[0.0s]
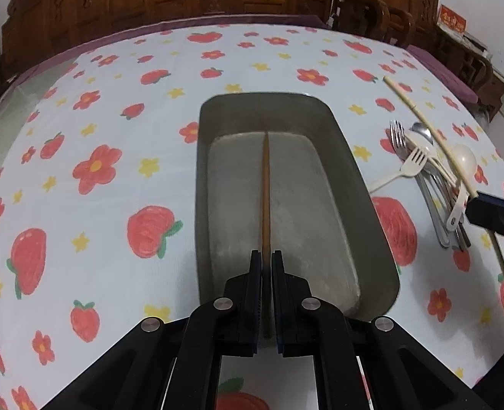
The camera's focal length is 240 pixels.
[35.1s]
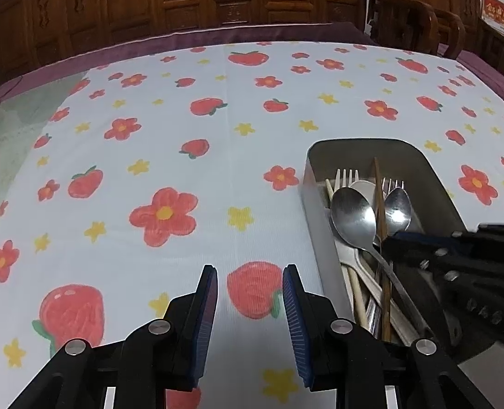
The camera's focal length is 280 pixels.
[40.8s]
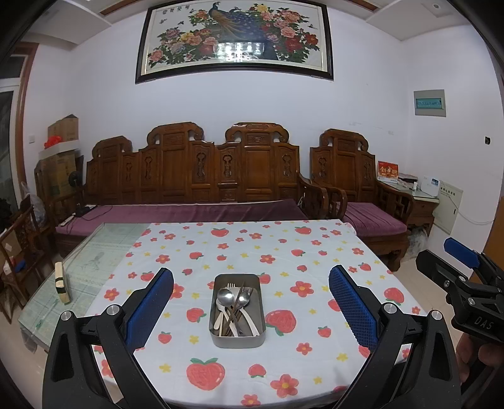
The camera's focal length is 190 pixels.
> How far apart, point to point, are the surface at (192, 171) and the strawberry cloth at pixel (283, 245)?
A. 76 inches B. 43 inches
B. 43 inches
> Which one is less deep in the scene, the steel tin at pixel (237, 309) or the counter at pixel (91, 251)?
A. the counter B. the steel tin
B. the steel tin
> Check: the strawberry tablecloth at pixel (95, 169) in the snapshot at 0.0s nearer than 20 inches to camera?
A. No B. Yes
B. Yes
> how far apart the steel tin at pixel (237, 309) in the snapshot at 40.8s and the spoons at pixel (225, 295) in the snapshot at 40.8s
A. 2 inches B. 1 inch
A. 2 inches
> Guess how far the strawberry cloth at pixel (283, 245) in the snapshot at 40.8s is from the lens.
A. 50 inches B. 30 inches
B. 30 inches
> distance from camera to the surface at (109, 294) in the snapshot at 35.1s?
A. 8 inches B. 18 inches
A. 8 inches
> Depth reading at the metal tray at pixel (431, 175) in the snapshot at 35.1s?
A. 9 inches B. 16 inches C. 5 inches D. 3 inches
A. 9 inches
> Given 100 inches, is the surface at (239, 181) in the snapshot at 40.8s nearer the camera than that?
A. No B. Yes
B. Yes
